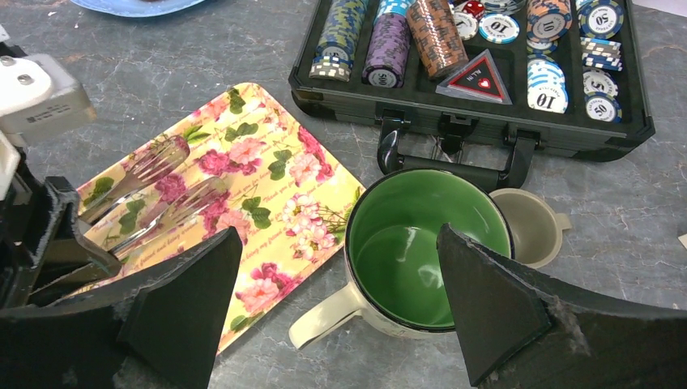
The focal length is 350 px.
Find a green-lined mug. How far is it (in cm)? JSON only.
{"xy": [418, 198], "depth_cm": 26.6}
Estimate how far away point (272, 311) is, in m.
0.300
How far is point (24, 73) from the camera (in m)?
0.176
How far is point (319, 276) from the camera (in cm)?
31.1
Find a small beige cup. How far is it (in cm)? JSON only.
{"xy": [537, 224], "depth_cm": 28.7}
